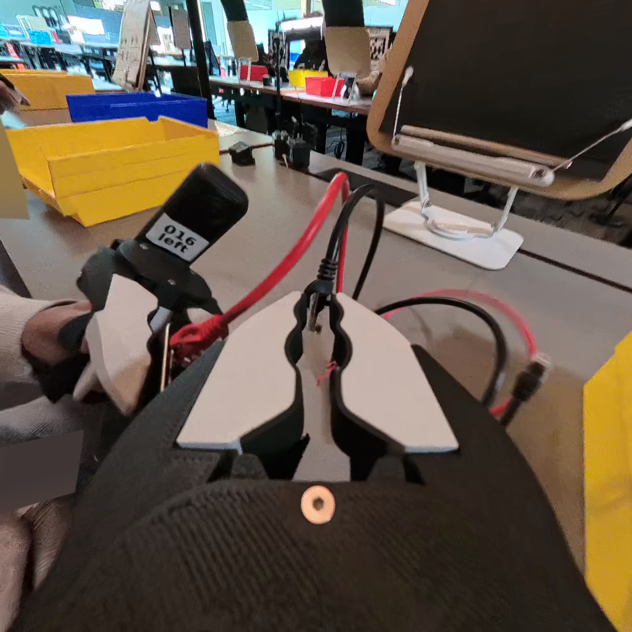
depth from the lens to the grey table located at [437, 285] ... 0.389 metres
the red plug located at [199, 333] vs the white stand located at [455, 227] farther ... the white stand
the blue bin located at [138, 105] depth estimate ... 0.679 metres
